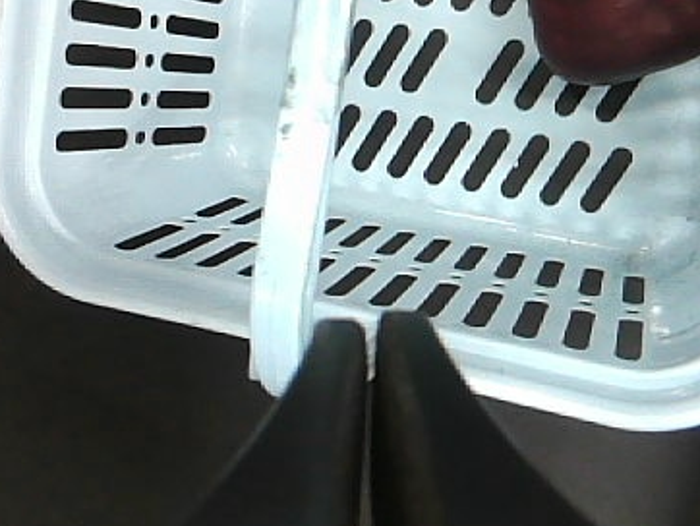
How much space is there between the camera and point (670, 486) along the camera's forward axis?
1.417 feet

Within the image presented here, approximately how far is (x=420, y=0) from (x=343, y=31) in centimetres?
28.7

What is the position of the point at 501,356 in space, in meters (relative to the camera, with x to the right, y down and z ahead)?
(0.046, 0.029, 0.298)

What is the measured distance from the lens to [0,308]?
513mm

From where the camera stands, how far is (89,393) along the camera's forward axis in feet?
1.662

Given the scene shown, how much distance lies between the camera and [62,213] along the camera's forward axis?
0.343 metres

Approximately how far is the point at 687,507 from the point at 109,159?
11.26 inches

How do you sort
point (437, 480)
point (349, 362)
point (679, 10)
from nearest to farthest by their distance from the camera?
point (437, 480) → point (349, 362) → point (679, 10)

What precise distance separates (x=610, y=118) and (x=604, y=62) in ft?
0.212

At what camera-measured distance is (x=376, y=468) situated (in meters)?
0.108

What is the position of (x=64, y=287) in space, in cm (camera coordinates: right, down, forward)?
(-9.5, 0.8, 32.3)

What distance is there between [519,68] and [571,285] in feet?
0.343

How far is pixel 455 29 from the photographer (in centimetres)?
42.1

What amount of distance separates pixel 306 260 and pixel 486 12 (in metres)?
0.291

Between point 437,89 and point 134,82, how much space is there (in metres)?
0.135

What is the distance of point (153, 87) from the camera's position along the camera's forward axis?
39.5 cm

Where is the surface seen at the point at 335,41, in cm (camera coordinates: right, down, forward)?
(-0.3, -3.6, 15.2)

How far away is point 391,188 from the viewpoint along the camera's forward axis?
439 mm

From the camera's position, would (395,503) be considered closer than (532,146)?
Yes

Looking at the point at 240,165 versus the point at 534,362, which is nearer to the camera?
the point at 534,362

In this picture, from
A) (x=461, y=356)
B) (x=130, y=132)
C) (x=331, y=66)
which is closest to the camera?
(x=331, y=66)

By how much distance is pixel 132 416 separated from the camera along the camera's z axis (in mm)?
501

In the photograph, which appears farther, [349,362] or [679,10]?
[679,10]
